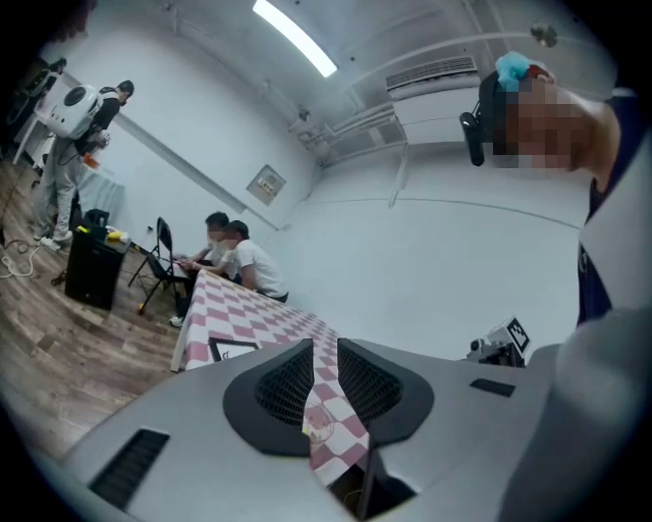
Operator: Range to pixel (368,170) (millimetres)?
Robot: From the lens, pixel (368,170) is about 1891 mm away.
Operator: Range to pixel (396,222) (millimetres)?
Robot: From the lens, pixel (396,222) is about 1274 mm away.
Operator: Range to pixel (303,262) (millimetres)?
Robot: From the lens, pixel (303,262) is about 1818 mm away.
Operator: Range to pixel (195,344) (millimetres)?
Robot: From the lens, pixel (195,344) is about 278 mm away.
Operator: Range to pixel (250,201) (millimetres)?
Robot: From the lens, pixel (250,201) is about 2203 mm away.
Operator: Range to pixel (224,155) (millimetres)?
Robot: From the lens, pixel (224,155) is about 1767 mm away.
